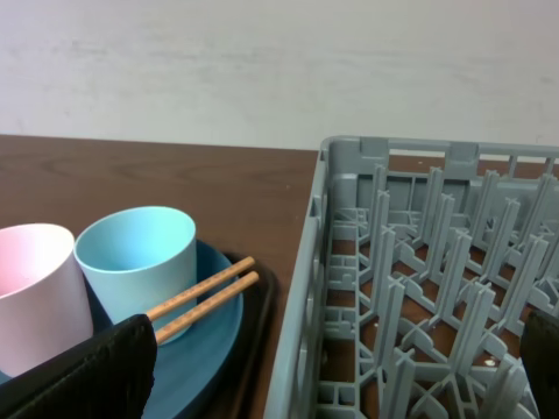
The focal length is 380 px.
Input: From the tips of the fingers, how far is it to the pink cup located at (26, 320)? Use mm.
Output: 216 millimeters.
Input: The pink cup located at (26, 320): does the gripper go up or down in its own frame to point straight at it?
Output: Down.
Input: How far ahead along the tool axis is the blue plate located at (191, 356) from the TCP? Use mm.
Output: 130 millimeters.
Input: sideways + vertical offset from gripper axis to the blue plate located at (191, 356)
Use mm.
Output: Left 101 millimeters and down 140 millimeters.
